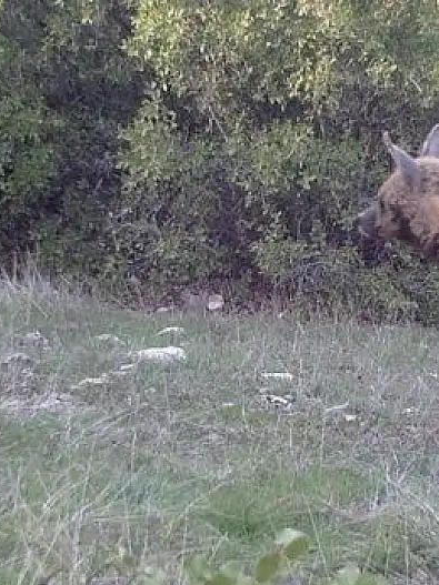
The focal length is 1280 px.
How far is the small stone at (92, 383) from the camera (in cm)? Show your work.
Opposite edges: (72, 386), (111, 379)
Real size ≈ 20.2 cm
Size in the image = √((111 − 72)² + (386 − 379)²) = 40 px
Distance from the camera = focal length × real size / size in the image = 1280 × 20.2 / 40 = 646.4 cm
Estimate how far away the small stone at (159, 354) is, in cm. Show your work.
Opposite edges: (133, 357), (185, 353)
Real size ≈ 29.4 cm
Size in the image = √((185 − 133)² + (357 − 353)²) = 52 px
Distance from the camera = focal length × real size / size in the image = 1280 × 29.4 / 52 = 723.7 cm
